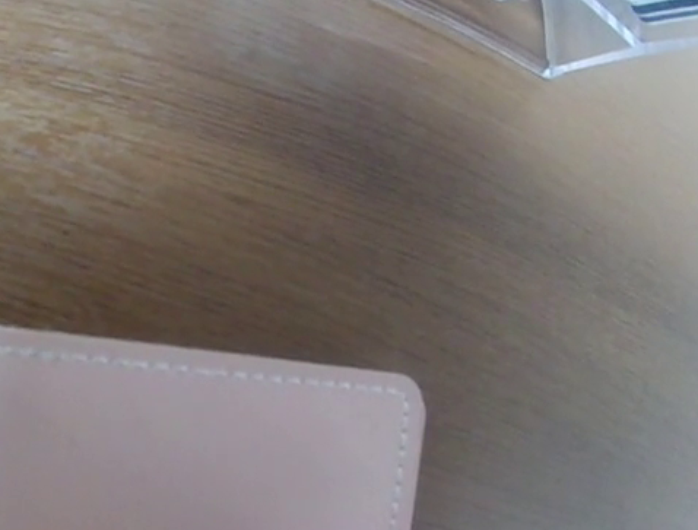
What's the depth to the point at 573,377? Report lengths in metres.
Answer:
Looking through the camera, the point at 573,377 is about 0.136 m away.
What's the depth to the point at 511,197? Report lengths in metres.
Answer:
Looking through the camera, the point at 511,197 is about 0.136 m away.
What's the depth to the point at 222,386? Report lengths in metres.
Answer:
Looking through the camera, the point at 222,386 is about 0.089 m away.
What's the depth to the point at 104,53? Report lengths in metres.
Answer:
Looking through the camera, the point at 104,53 is about 0.104 m away.
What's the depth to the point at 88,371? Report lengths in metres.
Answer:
Looking through the camera, the point at 88,371 is about 0.082 m away.
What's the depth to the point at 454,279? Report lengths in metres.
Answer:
Looking through the camera, the point at 454,279 is about 0.126 m away.
